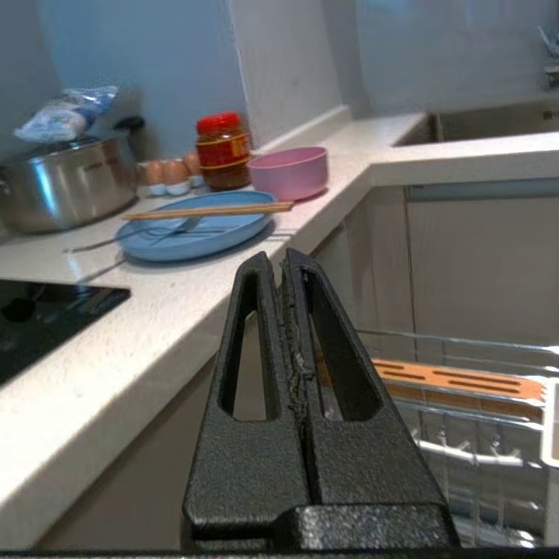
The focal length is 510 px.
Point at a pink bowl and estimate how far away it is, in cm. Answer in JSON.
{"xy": [288, 173], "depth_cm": 66.2}
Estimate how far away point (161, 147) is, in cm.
95.7
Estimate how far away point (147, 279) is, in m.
0.536
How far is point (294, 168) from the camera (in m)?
0.660
